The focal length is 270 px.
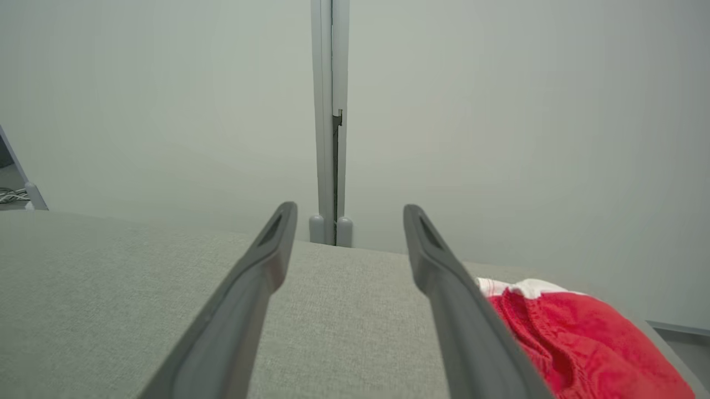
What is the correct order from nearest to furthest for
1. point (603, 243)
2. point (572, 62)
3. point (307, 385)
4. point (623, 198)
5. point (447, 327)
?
point (447, 327) → point (307, 385) → point (572, 62) → point (623, 198) → point (603, 243)

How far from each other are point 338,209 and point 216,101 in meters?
0.356

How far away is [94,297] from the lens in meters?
0.270

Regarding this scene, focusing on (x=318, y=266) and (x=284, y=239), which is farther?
(x=318, y=266)

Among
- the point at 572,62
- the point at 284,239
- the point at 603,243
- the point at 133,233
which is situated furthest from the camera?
the point at 603,243

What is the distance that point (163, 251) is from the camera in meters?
0.350

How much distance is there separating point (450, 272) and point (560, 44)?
546 mm

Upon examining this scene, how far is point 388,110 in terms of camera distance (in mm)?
526

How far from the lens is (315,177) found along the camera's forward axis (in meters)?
0.616

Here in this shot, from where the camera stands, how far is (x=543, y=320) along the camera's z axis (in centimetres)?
24.1

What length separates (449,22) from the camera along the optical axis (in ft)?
1.458

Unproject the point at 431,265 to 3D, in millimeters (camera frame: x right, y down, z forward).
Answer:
(22, 20, 78)

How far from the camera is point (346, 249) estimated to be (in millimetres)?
388

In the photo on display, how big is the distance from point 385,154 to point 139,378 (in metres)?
0.493

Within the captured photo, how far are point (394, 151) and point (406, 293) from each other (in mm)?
330

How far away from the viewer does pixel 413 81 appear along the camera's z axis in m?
0.496

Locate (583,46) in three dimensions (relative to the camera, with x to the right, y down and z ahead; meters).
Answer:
(0.377, -0.244, 0.426)

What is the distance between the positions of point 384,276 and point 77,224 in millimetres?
477

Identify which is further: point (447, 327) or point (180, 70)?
point (180, 70)

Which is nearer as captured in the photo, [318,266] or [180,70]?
[318,266]

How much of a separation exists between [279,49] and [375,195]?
35.2 cm

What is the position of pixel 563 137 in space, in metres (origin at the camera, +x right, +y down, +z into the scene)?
(0.390, -0.108, 0.493)

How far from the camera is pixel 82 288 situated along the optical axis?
0.279 m
